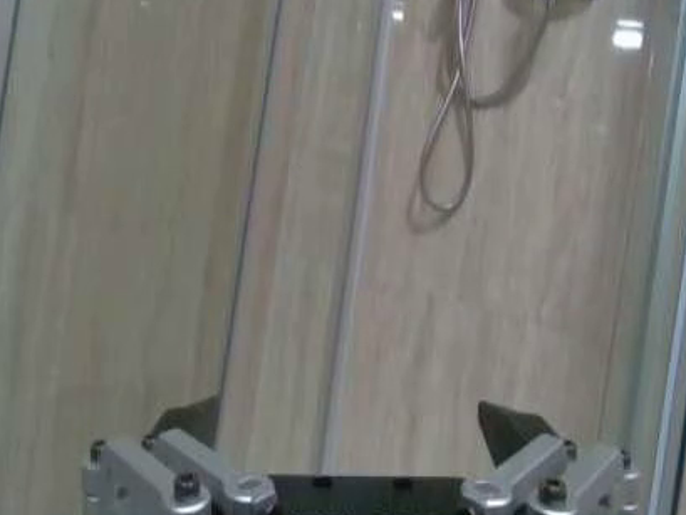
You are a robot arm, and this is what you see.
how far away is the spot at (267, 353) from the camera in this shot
1.39m
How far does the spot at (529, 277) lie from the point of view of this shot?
1.21m
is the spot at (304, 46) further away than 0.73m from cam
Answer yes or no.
Yes
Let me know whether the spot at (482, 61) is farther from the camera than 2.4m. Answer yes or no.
No
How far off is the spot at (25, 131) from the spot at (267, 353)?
0.81m
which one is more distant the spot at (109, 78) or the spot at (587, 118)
The spot at (587, 118)
